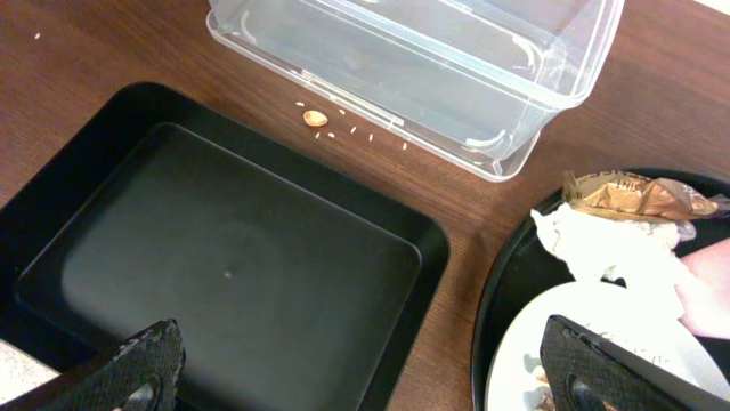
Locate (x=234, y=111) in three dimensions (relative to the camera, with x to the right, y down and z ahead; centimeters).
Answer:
(-11.5, -8.3, 32.3)

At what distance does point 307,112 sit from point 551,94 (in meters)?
0.196

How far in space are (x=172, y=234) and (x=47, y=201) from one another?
8.3cm

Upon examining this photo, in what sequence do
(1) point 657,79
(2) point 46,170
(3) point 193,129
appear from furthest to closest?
(1) point 657,79
(3) point 193,129
(2) point 46,170

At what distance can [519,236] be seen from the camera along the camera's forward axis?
28.0 cm

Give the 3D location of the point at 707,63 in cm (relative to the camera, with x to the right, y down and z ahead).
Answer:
(37.8, -15.8, 40.6)

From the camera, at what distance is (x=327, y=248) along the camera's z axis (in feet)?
0.931

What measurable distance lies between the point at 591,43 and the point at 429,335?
242 mm

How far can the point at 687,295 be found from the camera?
25.1 centimetres

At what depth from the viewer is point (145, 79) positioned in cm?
32.6

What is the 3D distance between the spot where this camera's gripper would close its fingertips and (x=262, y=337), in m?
0.185

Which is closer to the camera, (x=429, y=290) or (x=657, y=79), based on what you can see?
(x=429, y=290)

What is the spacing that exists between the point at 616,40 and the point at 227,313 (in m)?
0.477

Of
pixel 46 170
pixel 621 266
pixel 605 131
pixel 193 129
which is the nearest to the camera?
pixel 46 170

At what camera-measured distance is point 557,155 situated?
340 mm

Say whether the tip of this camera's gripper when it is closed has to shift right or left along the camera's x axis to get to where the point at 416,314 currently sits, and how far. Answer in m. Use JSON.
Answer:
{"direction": "right", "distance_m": 0.036}

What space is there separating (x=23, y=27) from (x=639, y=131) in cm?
58.6

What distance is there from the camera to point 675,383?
2.43 inches

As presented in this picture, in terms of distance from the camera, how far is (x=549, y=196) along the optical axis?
301 mm

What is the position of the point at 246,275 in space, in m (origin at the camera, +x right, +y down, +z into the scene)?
(-0.087, 0.051, 0.271)

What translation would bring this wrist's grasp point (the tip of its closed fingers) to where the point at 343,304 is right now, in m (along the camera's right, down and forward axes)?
(-0.015, 0.038, 0.175)

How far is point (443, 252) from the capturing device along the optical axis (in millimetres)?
258

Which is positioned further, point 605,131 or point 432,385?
point 605,131

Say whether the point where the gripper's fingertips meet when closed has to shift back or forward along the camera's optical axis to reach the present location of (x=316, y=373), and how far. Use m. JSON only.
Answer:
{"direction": "forward", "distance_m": 0.157}

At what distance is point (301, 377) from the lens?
250mm

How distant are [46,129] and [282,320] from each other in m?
0.250
